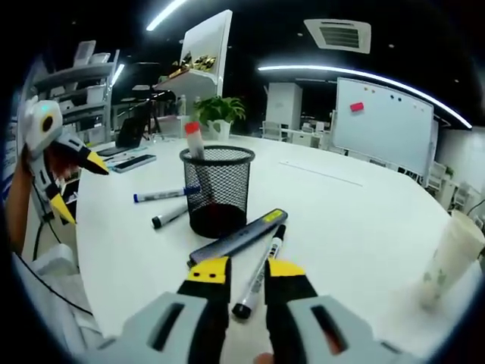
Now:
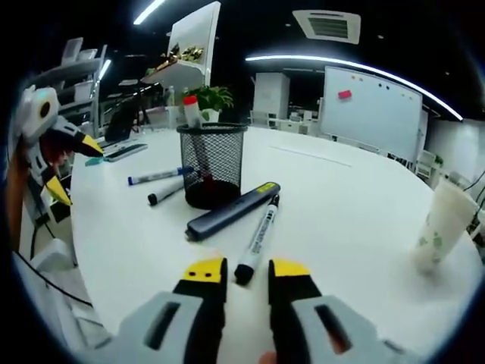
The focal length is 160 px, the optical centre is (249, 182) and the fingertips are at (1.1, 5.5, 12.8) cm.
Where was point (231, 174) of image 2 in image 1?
[236, 204]
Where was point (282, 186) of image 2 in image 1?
[289, 212]
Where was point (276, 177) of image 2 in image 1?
[285, 197]
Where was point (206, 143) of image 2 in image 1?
[209, 175]
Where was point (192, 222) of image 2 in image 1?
[195, 253]
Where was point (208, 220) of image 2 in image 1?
[210, 251]
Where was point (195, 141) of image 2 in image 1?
[198, 171]
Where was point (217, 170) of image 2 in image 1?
[221, 198]
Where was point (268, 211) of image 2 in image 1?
[272, 245]
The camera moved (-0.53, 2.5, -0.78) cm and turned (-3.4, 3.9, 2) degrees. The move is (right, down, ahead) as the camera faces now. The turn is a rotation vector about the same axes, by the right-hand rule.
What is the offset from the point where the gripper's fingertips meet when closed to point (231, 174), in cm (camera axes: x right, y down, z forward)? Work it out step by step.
In image 1: (236, 204)
Lens distortion: small
Without the rotation = (236, 204) rotated by (3.4, -3.9, -2) degrees = (226, 195)
Disparity in y = 195 - 174 = 21 px
Pixels from centre = 195 - 182 = 13 px
Depth = (focal length * move down - pixels from centre * move ahead) / disparity = (160 * 2.5 - 13 * (-0.78)) / 21 = (400 - (-10.14)) / 21 = 410.14 / 21 = 19.5 cm
Right of the camera = (x - centre x) * depth / focal length = (231 - 249) * 19.5 / 160 = -2.2 cm
Down from the camera = (y - centre y) * depth / focal length = (174 - 182) * 19.5 / 160 = -1.0 cm
From the fingertips = (right, down, depth) - fingertips = (-2.2, -1.0, 19.5) - (1.1, 5.5, 12.8) = (-3.3, -6.5, 6.7) cm
Between the fingers? no
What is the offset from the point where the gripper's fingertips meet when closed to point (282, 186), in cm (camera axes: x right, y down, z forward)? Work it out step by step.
In image 1: (289, 212)
Lens distortion: too large to triangulate
Estimated depth: about 26.9 cm
Right of the camera = (x - centre x) * depth / focal length = (282 - 249) * 26.9 / 160 = 5.5 cm
Down from the camera = (y - centre y) * depth / focal length = (186 - 182) * 26.9 / 160 = 0.7 cm
From the fingertips = (right, down, depth) - fingertips = (5.5, 0.7, 26.9) - (1.1, 5.5, 12.8) = (4.4, -4.8, 14.1) cm
Between the fingers? no
